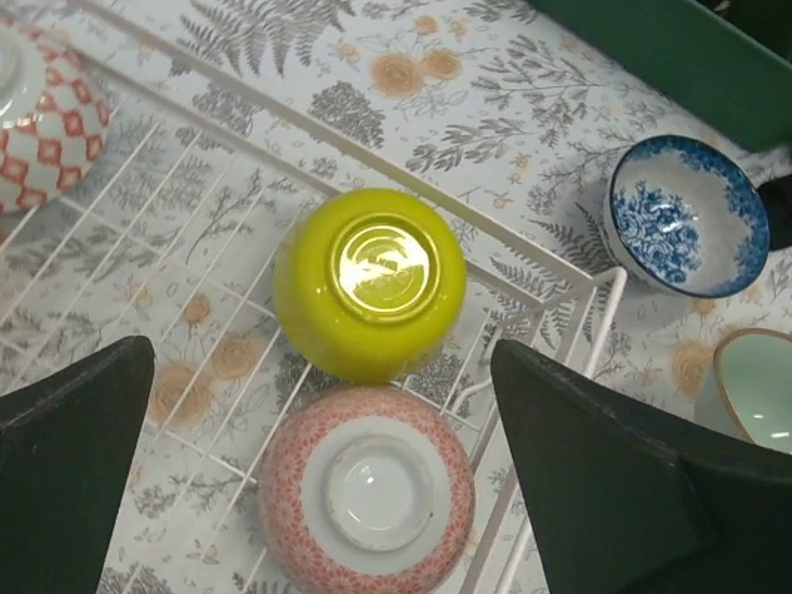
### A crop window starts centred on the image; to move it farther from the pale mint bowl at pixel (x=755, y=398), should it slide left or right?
left

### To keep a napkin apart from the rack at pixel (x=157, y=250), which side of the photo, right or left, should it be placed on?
right

